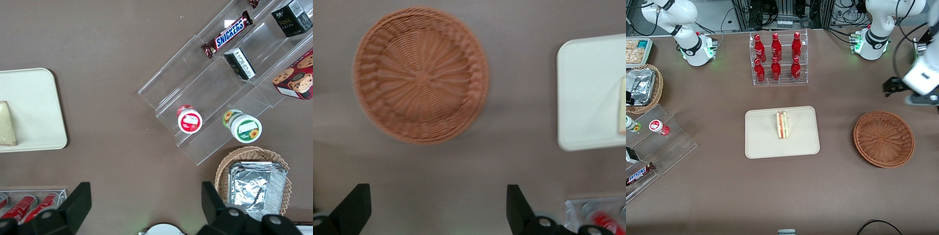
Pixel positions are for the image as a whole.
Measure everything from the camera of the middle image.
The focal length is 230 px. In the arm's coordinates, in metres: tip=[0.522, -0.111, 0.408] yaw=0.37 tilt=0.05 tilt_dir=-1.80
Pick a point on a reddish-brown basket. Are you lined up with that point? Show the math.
Reddish-brown basket: pixel (421, 74)
Where the gripper would land: (456, 100)
Gap right in the image ≈ -0.081 m
Gap up in the image ≈ 0.062 m
Image right, in the arm's axes = (cos(yaw), sin(yaw)) = (cos(0.37), sin(0.37)) = (0.932, 0.362)
Image up, in the arm's axes = (-sin(yaw), cos(yaw)) = (-0.362, 0.932)
Move = gap right · image right + gap up · image up = -0.081 · (0.932, 0.362) + 0.062 · (-0.362, 0.932) = (-0.098, 0.028) m
New position = tip + move = (0.522, -0.111) + (-0.098, 0.028) = (0.424, -0.083) m
Distance to move = √((-0.098)² + 0.028²) = 0.102 m
Lined up (within 0.02 m)? 0.102 ≥ 0.02, so no
